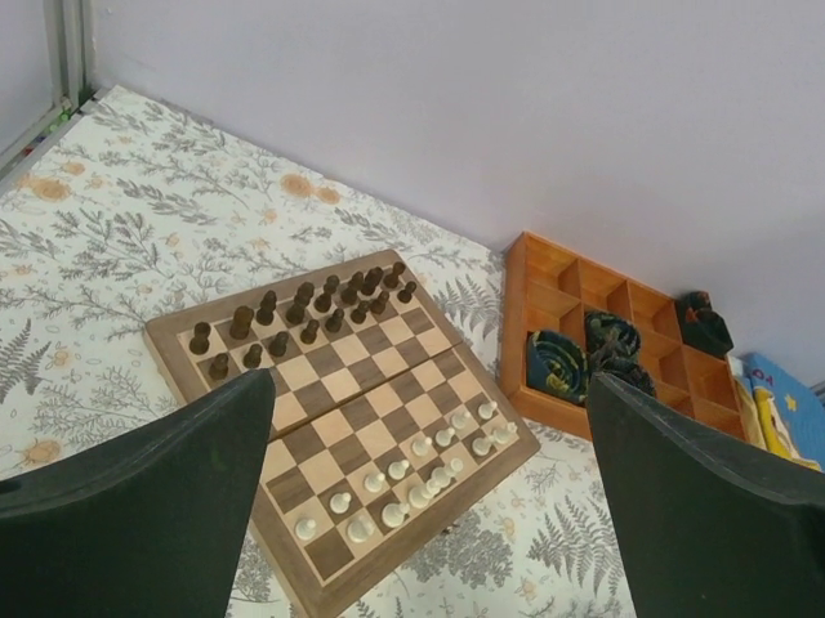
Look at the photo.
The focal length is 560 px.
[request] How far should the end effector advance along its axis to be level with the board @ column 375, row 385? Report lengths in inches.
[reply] Approximately 8.5 inches.
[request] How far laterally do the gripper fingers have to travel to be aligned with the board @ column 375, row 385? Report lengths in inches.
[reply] Approximately 2.5 inches to the left.
